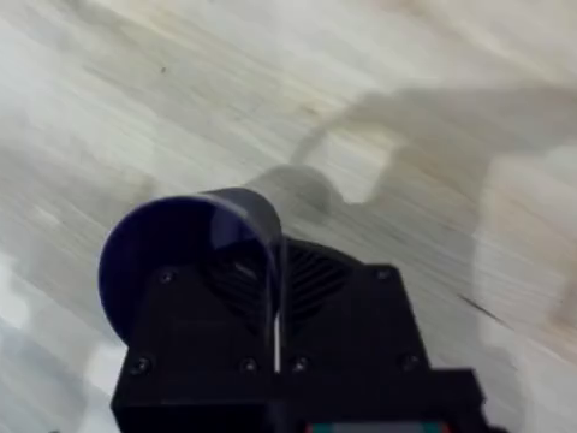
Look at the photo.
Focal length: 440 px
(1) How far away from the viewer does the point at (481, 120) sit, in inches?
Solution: 11.0 inches
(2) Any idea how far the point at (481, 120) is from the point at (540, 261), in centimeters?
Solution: 9.7 centimeters
